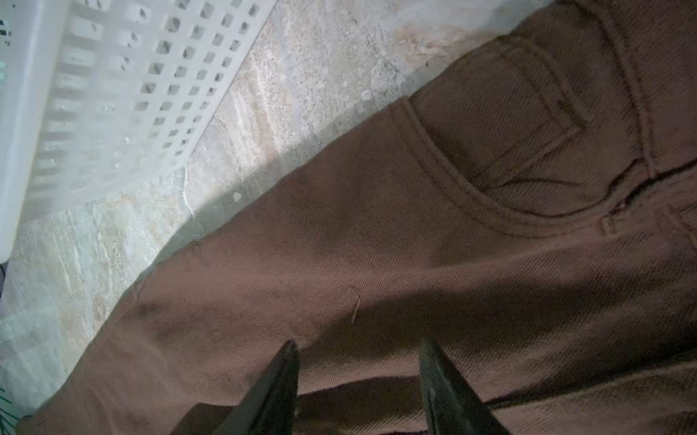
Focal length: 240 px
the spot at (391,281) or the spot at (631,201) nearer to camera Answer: The spot at (631,201) is in front.
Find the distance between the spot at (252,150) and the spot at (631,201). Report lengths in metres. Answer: Best guess: 0.205 m.
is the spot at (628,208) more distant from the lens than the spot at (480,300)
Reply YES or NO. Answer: NO
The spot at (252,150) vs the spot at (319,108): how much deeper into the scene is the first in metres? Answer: Just about 0.024 m.
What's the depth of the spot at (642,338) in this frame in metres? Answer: Roughly 0.102 m from the viewpoint.
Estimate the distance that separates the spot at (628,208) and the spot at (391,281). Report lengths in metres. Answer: That's roughly 0.107 m.
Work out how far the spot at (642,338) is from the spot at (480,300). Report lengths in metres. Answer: The distance is about 0.061 m.
